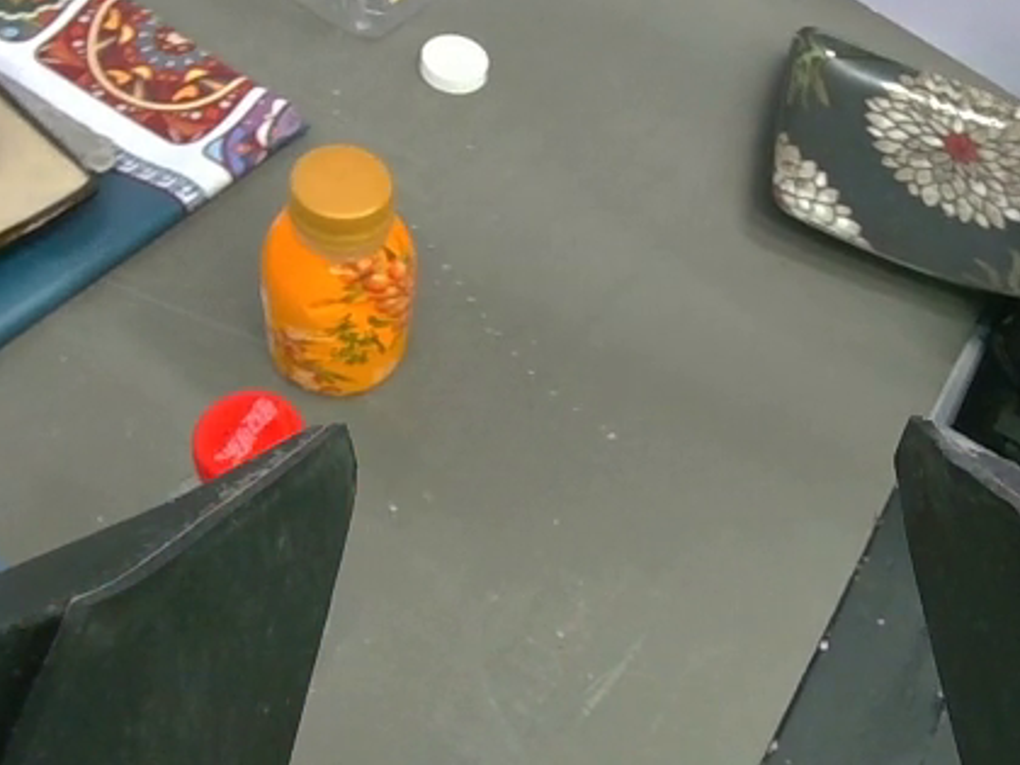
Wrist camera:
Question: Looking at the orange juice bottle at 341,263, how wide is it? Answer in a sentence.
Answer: A gripper closing on the orange juice bottle at 341,263 needs an opening of about 6.1 centimetres.

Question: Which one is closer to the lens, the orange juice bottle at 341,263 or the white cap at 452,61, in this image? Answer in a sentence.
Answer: Of the orange juice bottle at 341,263 and the white cap at 452,61, the shallower in depth is the orange juice bottle.

